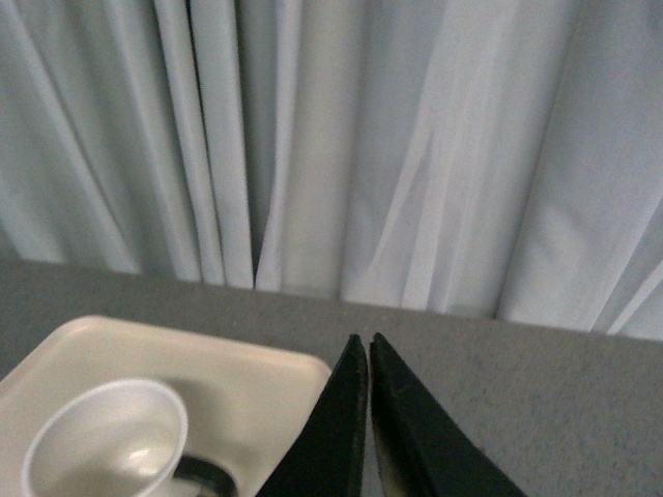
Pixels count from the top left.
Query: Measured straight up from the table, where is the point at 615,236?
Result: about 5.7 inches
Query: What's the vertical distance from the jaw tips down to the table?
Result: about 10.3 inches
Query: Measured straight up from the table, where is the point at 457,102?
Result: about 10.1 inches
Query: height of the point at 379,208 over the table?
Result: about 5.9 inches
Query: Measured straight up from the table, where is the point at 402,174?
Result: about 7.5 inches
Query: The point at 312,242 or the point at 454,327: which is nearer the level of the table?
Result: the point at 454,327
